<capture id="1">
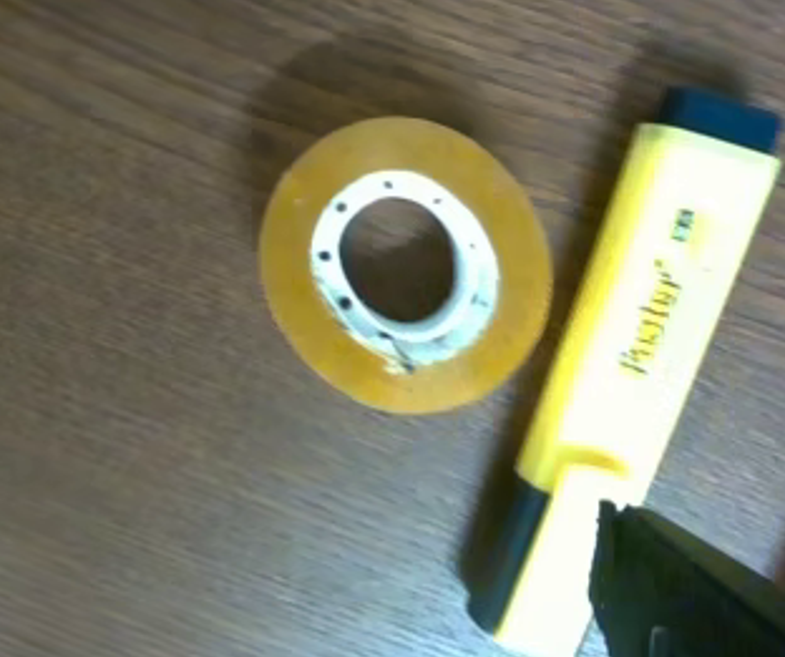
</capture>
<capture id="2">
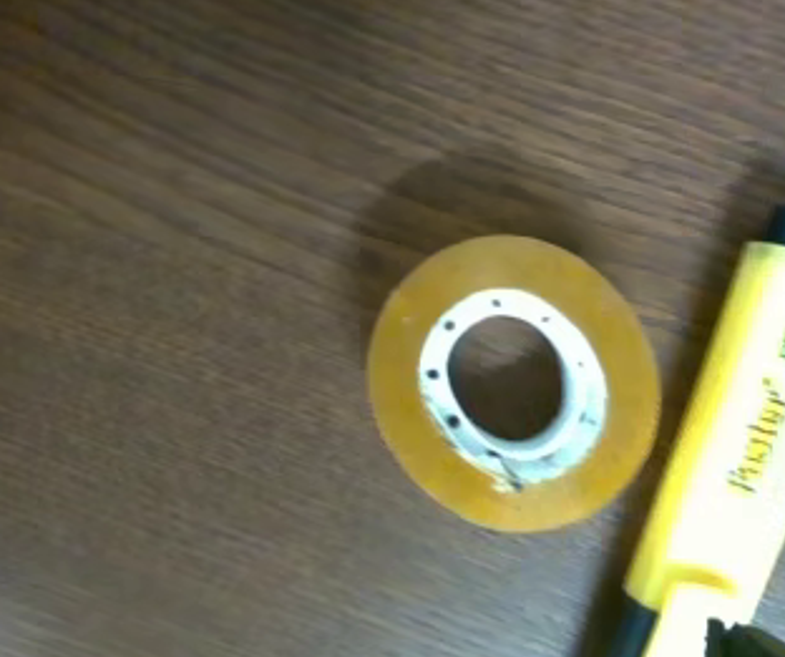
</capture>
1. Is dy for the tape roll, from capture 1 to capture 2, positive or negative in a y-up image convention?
negative
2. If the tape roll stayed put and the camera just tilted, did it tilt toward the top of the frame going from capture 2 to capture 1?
no
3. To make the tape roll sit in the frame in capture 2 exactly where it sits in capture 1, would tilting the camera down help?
yes
